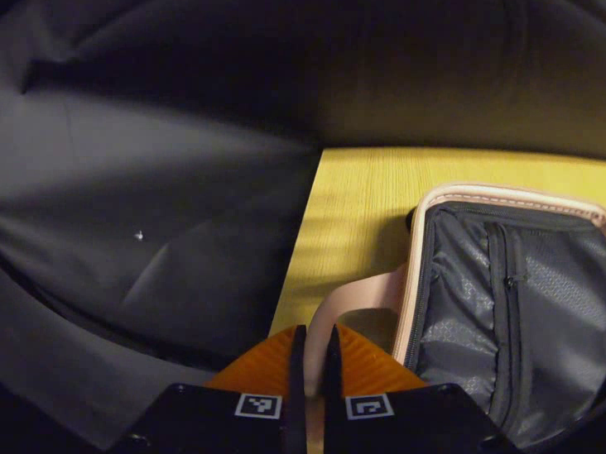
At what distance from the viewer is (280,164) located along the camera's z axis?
353 mm

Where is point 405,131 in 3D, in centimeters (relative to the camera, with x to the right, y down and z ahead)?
(11.6, -12.4, 27.3)

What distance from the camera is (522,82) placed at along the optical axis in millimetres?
144

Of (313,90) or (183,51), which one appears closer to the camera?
(183,51)

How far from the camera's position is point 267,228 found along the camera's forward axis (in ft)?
1.153

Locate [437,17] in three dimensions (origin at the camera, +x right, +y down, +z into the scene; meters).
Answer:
(0.092, -0.166, 0.112)

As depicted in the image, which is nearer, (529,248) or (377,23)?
(377,23)

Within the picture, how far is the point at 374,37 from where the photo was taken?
5.79 inches

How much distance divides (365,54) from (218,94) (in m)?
0.146

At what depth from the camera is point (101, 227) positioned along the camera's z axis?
28.5 centimetres

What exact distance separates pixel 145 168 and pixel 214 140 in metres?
0.095

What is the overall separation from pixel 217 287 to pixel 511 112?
16.58 inches

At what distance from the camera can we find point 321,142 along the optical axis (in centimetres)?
32.1

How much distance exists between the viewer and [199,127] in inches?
10.62

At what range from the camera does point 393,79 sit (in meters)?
0.192

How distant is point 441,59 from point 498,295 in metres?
0.214

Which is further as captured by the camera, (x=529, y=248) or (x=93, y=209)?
(x=93, y=209)
